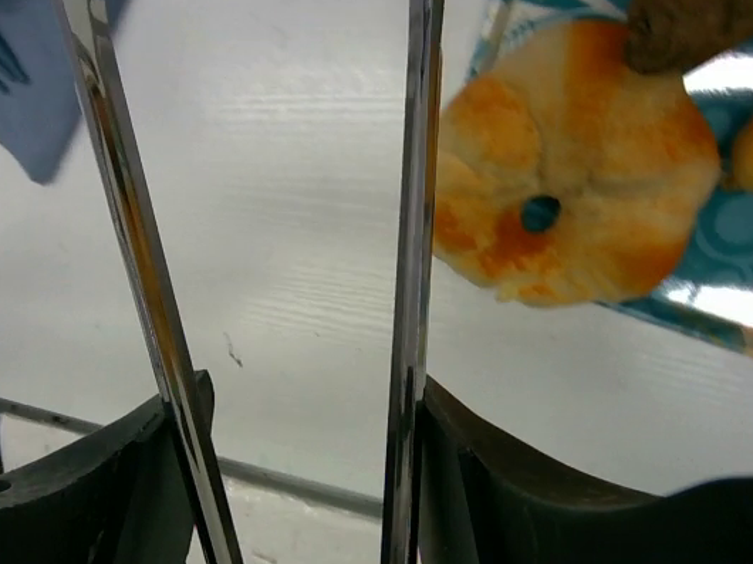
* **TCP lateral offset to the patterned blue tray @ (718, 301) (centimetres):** 17.0 to the right
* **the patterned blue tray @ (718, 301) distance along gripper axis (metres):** 0.069
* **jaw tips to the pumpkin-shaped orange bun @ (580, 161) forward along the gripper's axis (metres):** 0.084
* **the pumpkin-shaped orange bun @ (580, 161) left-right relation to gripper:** right
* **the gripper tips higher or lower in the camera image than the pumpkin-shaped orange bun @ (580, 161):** lower
